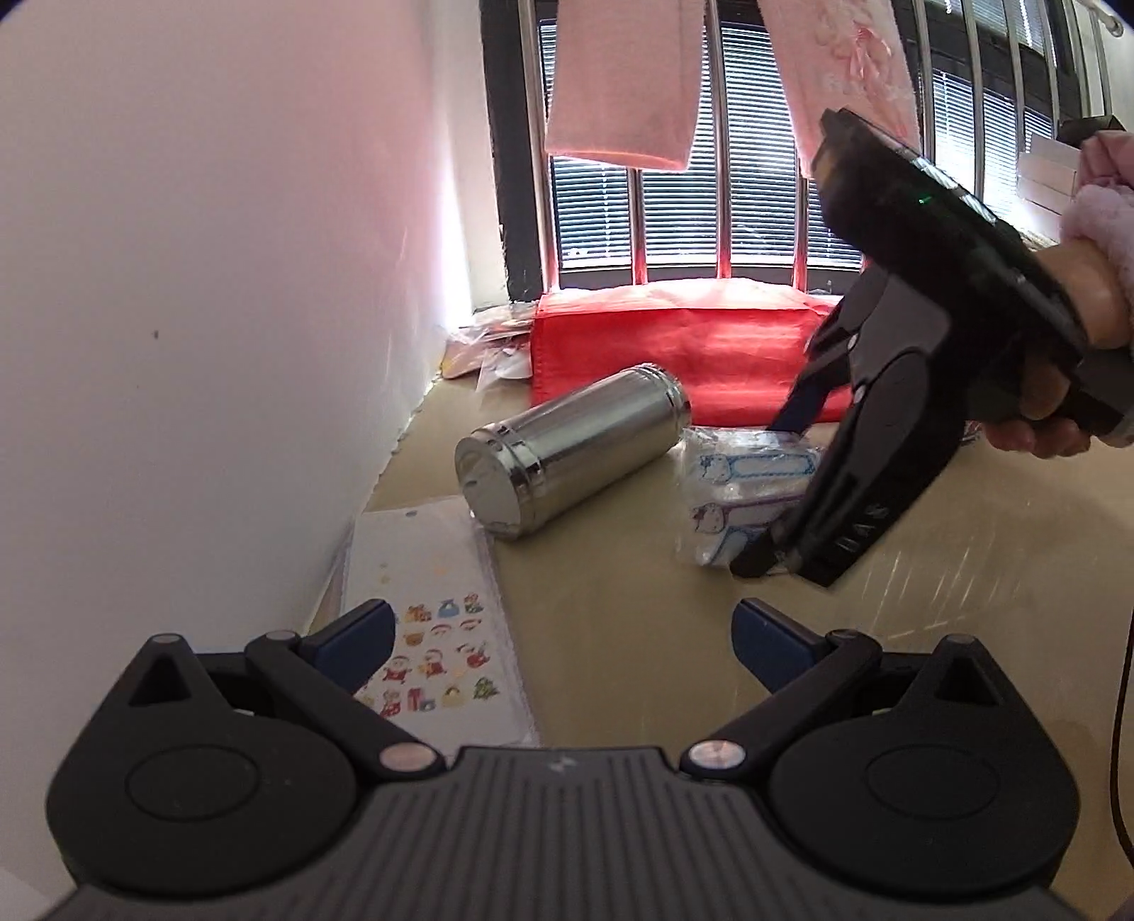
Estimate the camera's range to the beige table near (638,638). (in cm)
roughly 22.2 centimetres
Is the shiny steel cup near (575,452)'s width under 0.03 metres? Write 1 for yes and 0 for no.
0
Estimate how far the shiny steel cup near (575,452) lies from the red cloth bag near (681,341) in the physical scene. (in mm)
roughly 250 millimetres
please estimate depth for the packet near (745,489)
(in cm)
roughly 22.0 centimetres
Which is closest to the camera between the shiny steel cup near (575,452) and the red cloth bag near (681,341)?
the shiny steel cup
